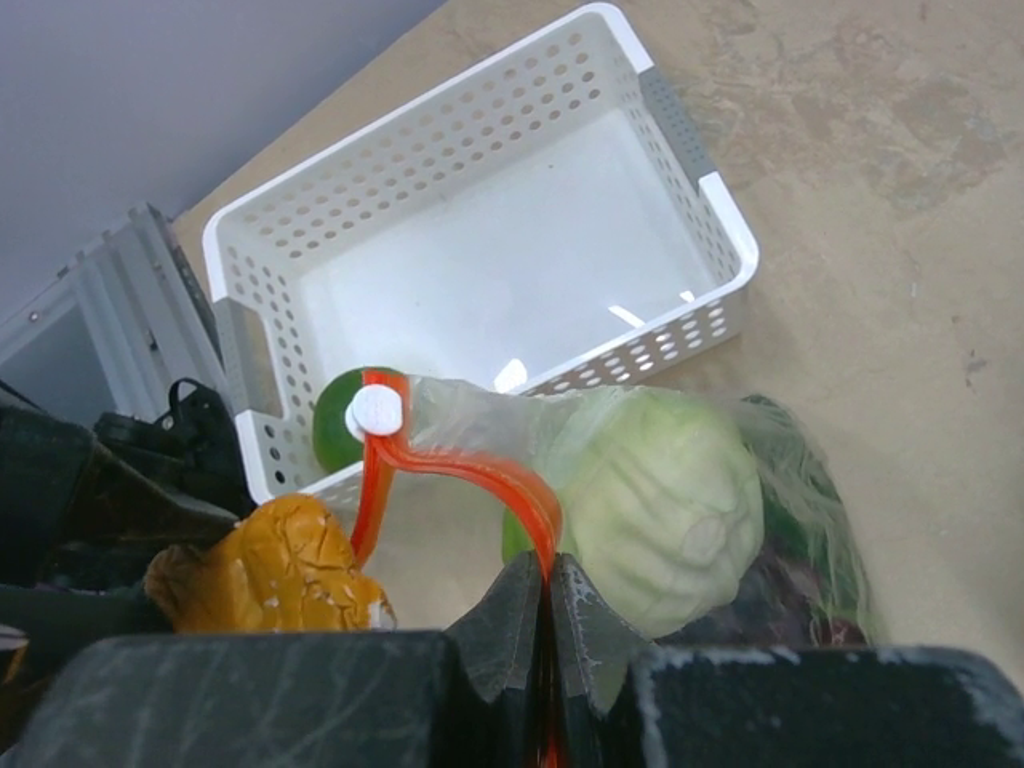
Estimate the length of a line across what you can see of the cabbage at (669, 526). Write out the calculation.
Real span ≈ 8.5 cm
Edges: (596, 389), (712, 607)
Span in pixels = sqrt((712 - 596)^2 + (607 - 389)^2) = 247 px
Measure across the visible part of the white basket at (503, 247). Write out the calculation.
Real span ≈ 30.1 cm
Edges: (231, 401), (701, 147)
Span in pixels = sqrt((701 - 231)^2 + (401 - 147)^2) = 534 px
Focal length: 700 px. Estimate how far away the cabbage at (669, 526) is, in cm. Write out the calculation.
Depth = focal length * real span / span in pixels = 700 * 8.5 / 247 = 24.1 cm
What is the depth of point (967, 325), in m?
0.378
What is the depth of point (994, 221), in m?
0.390
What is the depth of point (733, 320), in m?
0.386
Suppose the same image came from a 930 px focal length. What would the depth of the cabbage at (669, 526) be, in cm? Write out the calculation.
Depth = focal length * real span / span in pixels = 930 * 8.5 / 247 = 32.0 cm
